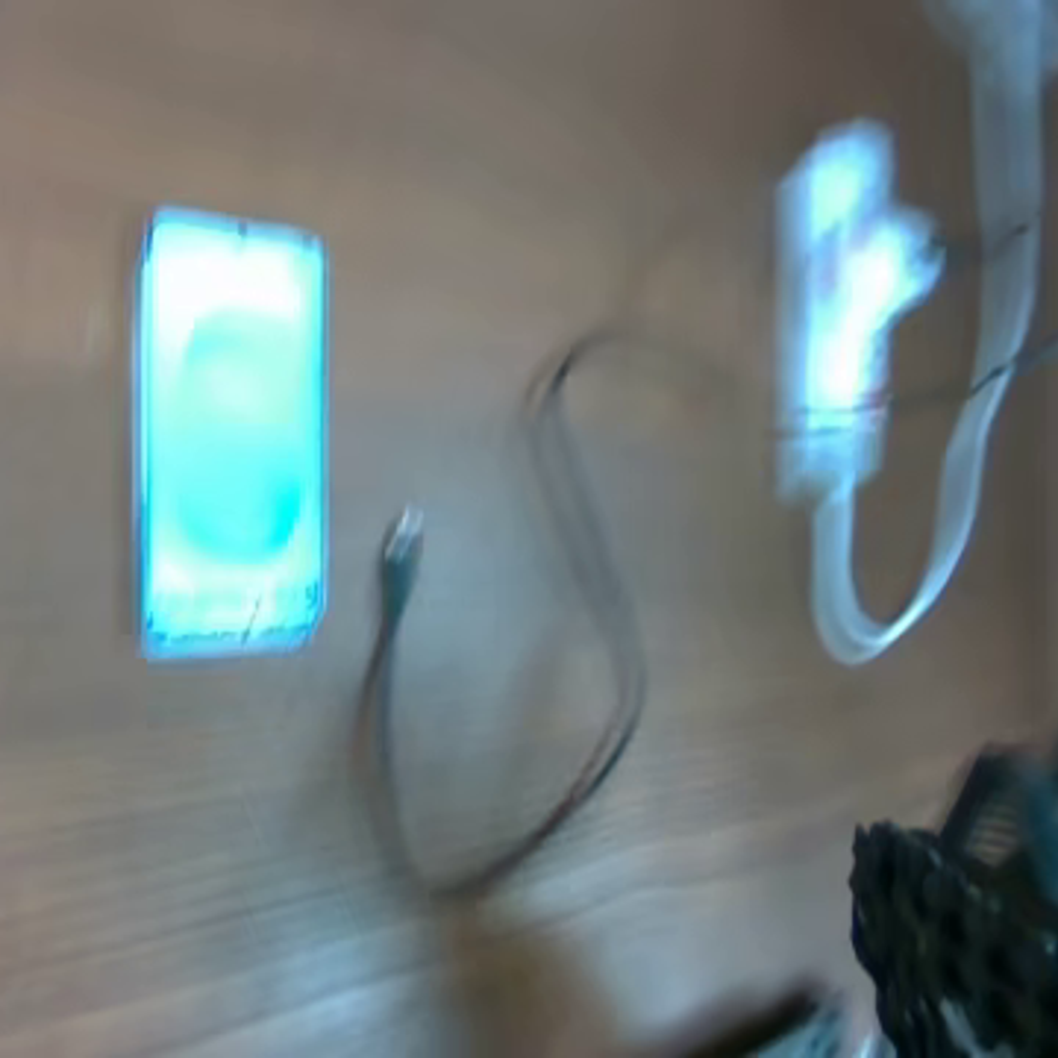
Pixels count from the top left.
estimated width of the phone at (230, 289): 2.8 inches.
